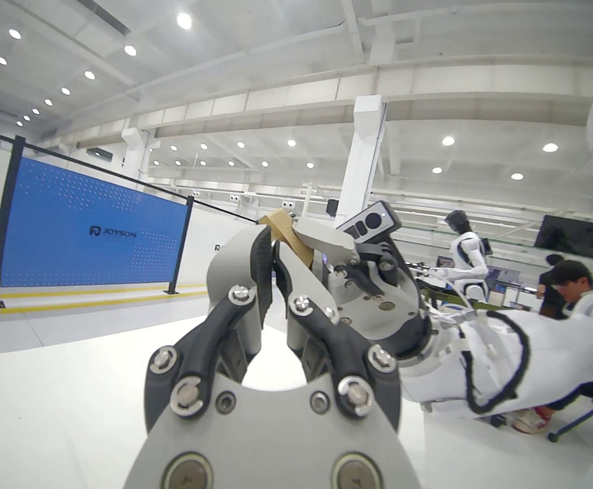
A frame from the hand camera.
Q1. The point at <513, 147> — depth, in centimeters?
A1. Roughly 398.1 cm.

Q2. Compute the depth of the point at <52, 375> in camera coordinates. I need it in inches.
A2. Roughly 12.2 in.

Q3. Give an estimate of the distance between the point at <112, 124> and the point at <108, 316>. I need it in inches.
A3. Roughly 271.5 in.

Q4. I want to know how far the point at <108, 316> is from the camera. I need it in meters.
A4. Roughly 1.615 m.

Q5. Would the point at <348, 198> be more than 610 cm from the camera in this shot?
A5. No.

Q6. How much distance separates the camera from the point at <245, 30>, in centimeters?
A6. Roughly 379.2 cm.

